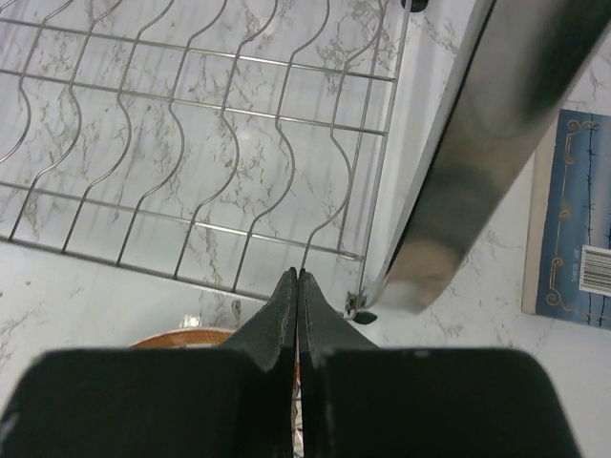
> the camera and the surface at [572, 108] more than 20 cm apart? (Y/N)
Y.
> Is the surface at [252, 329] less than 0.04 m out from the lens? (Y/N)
N.
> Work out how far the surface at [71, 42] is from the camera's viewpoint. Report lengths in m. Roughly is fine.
0.33 m.
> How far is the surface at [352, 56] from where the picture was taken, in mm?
307 mm.
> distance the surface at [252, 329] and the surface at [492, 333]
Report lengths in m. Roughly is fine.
0.22 m.
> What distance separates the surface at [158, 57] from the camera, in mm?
319 mm.
